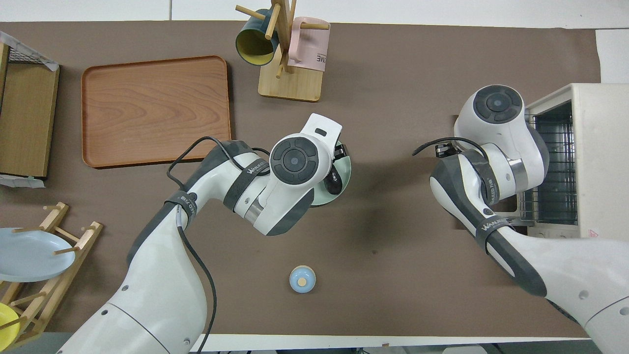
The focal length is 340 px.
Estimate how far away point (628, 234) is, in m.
0.645
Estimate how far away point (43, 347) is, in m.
1.568
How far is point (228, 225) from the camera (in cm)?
84.2
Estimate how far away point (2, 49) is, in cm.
72.3
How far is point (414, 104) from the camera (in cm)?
87.5
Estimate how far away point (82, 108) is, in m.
0.859
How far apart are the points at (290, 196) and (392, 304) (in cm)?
48.0
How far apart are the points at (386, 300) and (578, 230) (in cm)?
42.7
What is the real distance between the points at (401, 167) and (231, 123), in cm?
44.6
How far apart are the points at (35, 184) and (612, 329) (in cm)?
112.8
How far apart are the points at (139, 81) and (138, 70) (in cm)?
3.2
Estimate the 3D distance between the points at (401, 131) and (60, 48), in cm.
91.9
